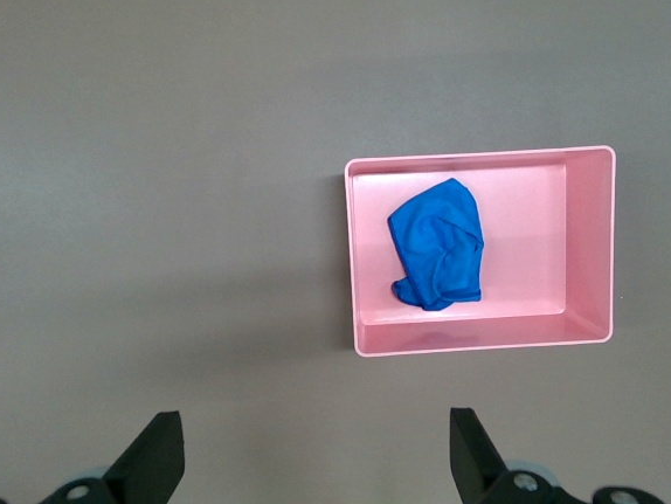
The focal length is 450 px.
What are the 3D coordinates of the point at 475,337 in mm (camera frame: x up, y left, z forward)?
(-113, -184, 591)

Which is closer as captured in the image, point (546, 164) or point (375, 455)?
point (546, 164)

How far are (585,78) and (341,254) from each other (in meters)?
0.408

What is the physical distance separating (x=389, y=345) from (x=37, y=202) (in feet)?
1.729

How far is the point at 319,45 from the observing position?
0.604 m

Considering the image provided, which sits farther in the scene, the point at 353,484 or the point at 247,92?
the point at 353,484

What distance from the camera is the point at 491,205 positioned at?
2.052 ft

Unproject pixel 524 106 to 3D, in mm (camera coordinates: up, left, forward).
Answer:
(197, -257, 607)

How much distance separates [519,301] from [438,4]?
0.422m

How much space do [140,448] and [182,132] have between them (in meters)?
0.565

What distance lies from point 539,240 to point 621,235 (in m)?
0.116

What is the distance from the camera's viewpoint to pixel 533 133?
2.006 feet

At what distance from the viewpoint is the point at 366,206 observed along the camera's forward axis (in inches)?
24.82

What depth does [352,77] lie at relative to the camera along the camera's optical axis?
1.997 feet

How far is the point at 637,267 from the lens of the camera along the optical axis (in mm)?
630

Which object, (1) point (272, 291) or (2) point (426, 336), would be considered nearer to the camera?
(2) point (426, 336)

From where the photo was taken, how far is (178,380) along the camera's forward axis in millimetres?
667

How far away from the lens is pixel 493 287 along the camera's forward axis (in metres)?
0.640

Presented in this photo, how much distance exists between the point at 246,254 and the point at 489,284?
0.348m

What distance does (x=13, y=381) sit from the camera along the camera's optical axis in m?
0.673

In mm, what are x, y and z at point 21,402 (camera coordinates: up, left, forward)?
(-224, 466, 676)
